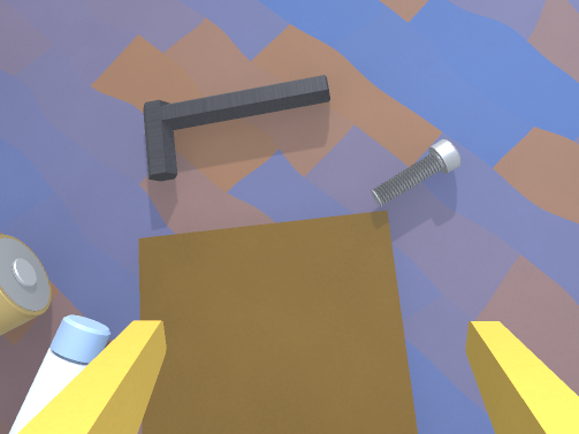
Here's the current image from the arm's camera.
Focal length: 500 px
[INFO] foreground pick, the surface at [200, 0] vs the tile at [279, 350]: the tile at [279, 350]
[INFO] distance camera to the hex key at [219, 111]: 155 mm
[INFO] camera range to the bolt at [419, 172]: 144 mm
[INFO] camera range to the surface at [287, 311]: 146 mm
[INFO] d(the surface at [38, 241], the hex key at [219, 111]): 72 mm
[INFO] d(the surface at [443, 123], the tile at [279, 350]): 84 mm
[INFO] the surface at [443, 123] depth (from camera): 153 mm
